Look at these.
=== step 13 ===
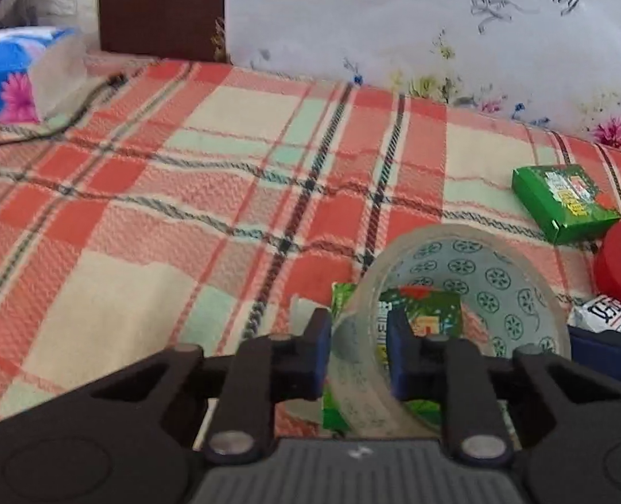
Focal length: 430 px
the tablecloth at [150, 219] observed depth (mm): 229
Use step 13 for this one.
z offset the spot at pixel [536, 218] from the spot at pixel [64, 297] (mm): 57
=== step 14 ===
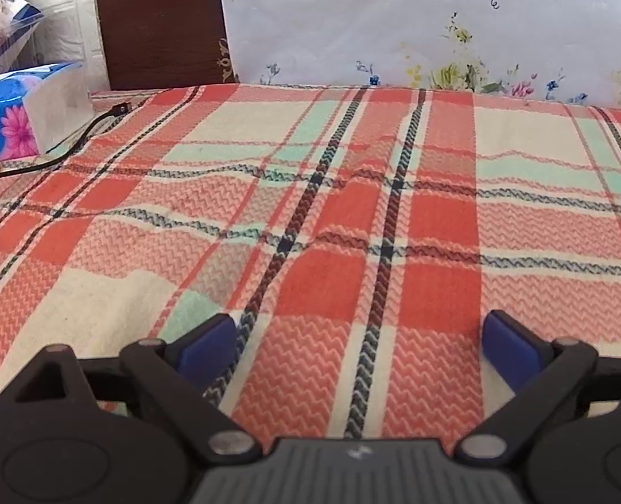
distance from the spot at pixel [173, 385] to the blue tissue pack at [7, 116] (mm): 309
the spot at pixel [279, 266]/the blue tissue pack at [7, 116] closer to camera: spot at pixel [279, 266]
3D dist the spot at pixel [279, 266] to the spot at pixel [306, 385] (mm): 57
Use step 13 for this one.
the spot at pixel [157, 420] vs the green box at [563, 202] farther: green box at [563, 202]
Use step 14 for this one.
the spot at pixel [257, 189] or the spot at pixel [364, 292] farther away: spot at pixel [257, 189]
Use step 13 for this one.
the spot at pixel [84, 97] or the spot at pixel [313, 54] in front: spot at pixel [84, 97]
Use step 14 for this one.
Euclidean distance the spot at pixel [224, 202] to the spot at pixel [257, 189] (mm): 19
